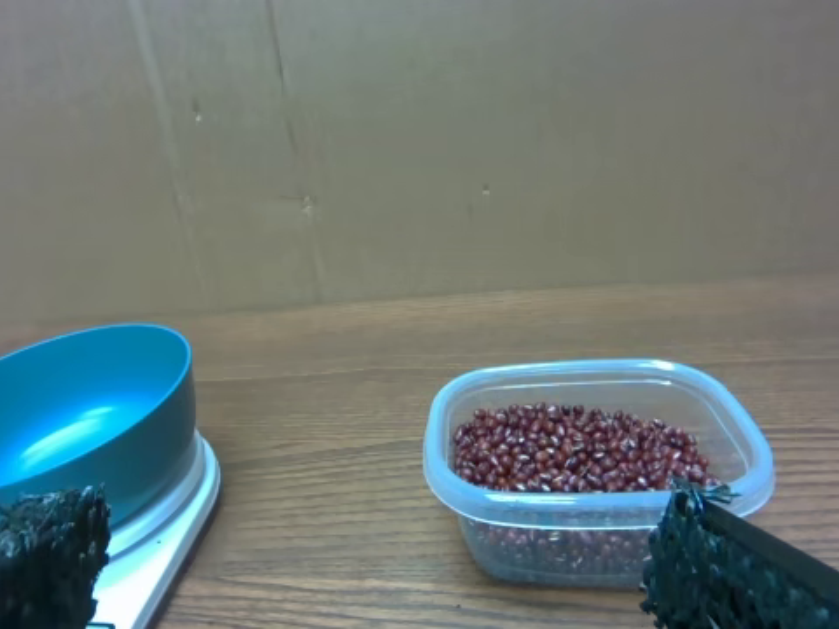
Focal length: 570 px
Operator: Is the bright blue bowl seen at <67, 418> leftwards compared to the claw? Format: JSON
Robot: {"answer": true}
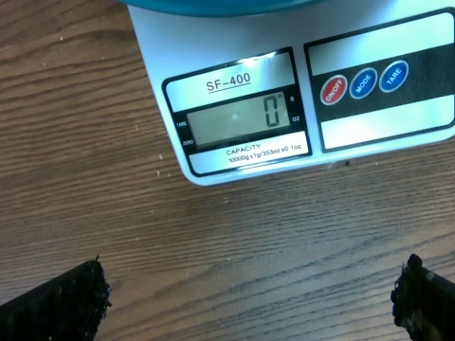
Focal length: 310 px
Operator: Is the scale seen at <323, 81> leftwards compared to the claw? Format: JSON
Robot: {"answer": false}
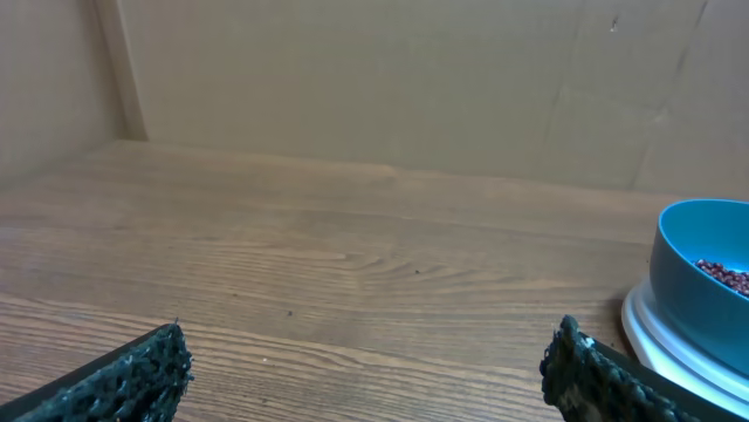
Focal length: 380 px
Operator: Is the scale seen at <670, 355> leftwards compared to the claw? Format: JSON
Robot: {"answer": false}
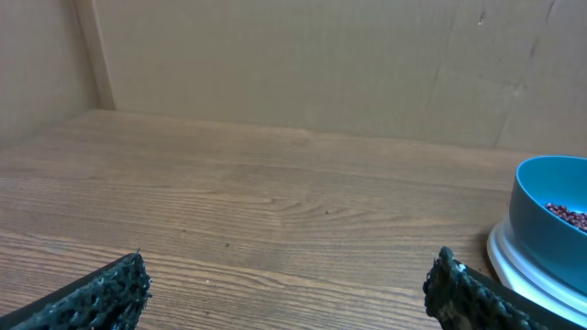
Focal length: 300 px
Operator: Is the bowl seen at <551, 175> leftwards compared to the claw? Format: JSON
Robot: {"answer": false}
